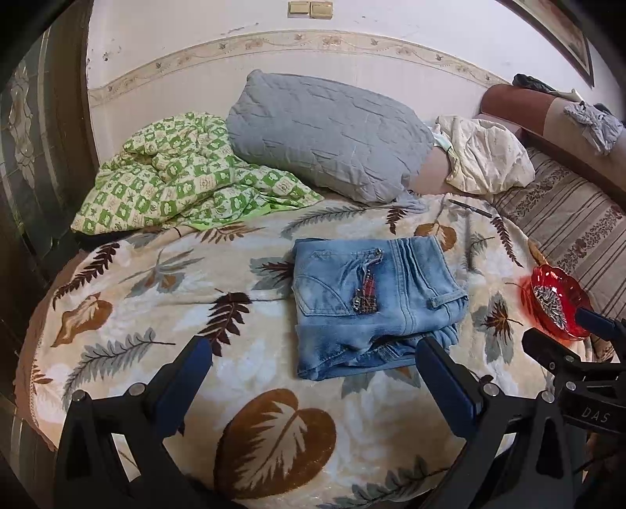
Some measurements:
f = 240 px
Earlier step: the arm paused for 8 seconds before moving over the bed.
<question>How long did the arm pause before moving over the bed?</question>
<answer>8 seconds</answer>
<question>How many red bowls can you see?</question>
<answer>One</answer>
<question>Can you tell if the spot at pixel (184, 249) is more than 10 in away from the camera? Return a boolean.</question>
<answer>true</answer>
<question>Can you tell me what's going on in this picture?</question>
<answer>Black robot grippers with blue tips reach over a bed with a leaf-print cover, where folded denim lies in the middle with a pillow and crumpled cloths behind it.</answer>
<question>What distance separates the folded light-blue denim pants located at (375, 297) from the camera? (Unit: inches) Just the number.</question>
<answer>10.8</answer>
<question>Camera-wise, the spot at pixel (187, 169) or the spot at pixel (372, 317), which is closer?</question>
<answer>spot at pixel (372, 317)</answer>
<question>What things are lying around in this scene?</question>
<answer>Folded jeans, a grey pillow, a green-and-white patterned cloth, a cream cloth, a red dish, a leaf-print bed cover</answer>
